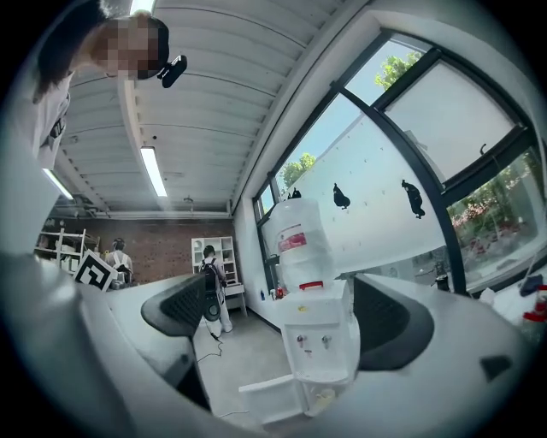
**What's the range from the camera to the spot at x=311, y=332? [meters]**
roughly 0.41 meters

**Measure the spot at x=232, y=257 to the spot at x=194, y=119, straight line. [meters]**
roughly 3.13 meters

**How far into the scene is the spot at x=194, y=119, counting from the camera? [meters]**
roughly 1.38 meters

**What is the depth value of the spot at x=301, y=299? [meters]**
roughly 0.46 meters

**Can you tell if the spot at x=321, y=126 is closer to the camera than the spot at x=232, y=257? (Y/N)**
Y

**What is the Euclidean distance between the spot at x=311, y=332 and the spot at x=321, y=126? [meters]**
roughly 1.83 meters

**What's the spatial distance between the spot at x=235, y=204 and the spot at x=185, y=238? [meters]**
roughly 1.71 meters

